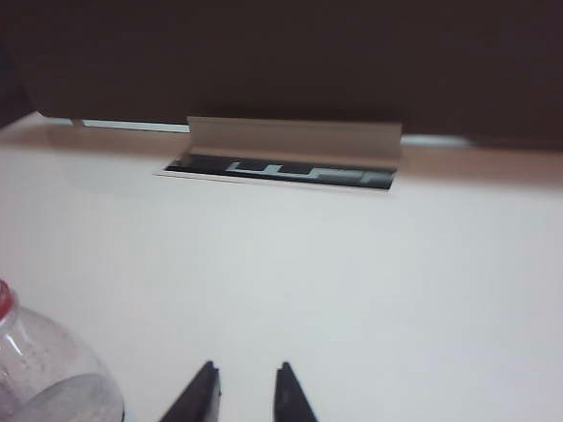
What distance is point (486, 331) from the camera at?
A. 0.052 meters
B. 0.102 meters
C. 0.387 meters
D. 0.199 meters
C. 0.387 meters
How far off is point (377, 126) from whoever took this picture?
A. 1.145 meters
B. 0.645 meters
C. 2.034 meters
B. 0.645 meters
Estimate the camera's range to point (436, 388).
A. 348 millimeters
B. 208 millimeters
A. 348 millimeters
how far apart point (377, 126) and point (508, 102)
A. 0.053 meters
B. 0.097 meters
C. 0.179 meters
C. 0.179 meters
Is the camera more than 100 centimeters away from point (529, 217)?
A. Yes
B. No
B. No
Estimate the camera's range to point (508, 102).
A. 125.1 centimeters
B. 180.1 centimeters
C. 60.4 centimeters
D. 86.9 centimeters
C. 60.4 centimeters
